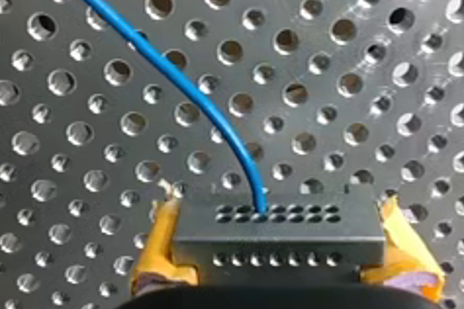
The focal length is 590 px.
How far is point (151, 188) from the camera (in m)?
0.229
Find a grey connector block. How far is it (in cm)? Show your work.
Pixel: (304, 245)
Opposite edges: (172, 242), (382, 234)
Size in pixels = √((382 - 172)² + (242 - 234)²) = 210 px
Actual size ≈ 4.3 cm
Distance = focal length × actual size / size in pixels = 590 × 4.3 / 210 = 12.1 cm
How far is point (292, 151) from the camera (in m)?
0.225
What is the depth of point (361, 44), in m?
0.209
